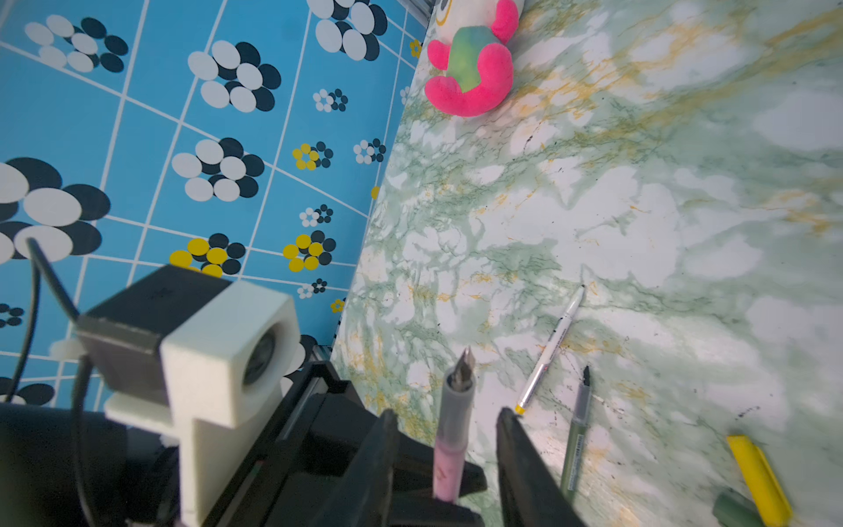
[request] How far is the white pen at (549, 354) from where the picture was taken? Reply in plain English.
[reply] The white pen at (549, 354) is at a depth of 27.2 cm.
[request] Identify whether the white pen at (549, 354) is left or right of the gripper in the image. Reply in plain English.
[reply] In this image, the white pen at (549, 354) sits on the gripper's right.
[request] What lateral offset do the fingertips have to make up to be aligned with the dark green pen at (584, 396)? Reply in plain English.
[reply] Taken left-right from the claw, the dark green pen at (584, 396) is located 11.8 cm right.
[request] Distance the end effector must still advance to draw even with the dark green pen at (584, 396)? Reply in plain English.
[reply] Depth-wise, along the approach, the dark green pen at (584, 396) lies in front of the fingers by 10.8 cm.
[request] How far are the tips of the gripper jaws from the pink pen at (458, 387)? Reply in plain English.
[reply] The gap from the gripper tips to the pink pen at (458, 387) is around 1.8 cm.
[request] Please tell me the depth of the yellow cap at (771, 500) as seen from the camera. Reply in plain English.
[reply] In this image, the depth of the yellow cap at (771, 500) is roughly 16.4 cm.
